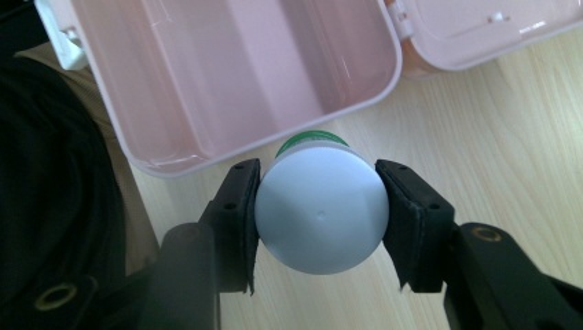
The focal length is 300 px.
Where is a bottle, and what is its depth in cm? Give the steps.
Location: (321, 206)
Opposite edges: (272, 165), (370, 254)
Size in the image = sqrt((370 - 272)**2 + (254 - 165)**2) = 132 px
True size ~ 3.9 cm
Distance from the camera = focal length * true size / size in the image = 300 * 3.9 / 132 = 8.9 cm
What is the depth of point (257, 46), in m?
0.281
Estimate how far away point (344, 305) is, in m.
0.297
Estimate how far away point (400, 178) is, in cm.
8.9
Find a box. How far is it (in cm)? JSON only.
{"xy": [226, 76], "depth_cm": 28.3}
